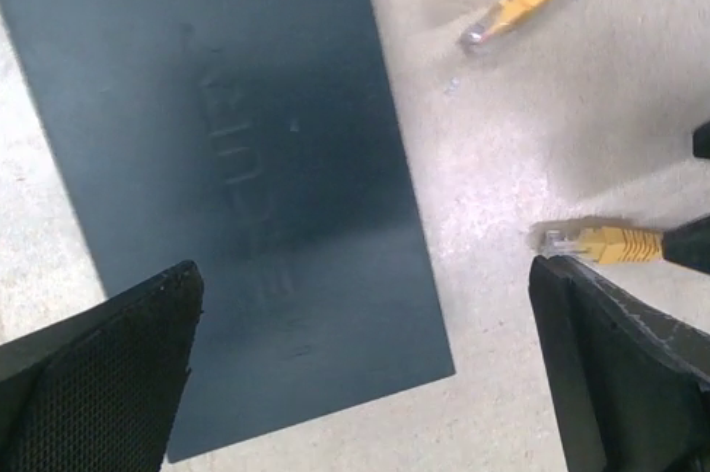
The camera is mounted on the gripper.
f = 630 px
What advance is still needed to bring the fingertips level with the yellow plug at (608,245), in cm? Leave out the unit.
5
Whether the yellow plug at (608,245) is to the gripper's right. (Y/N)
Y.
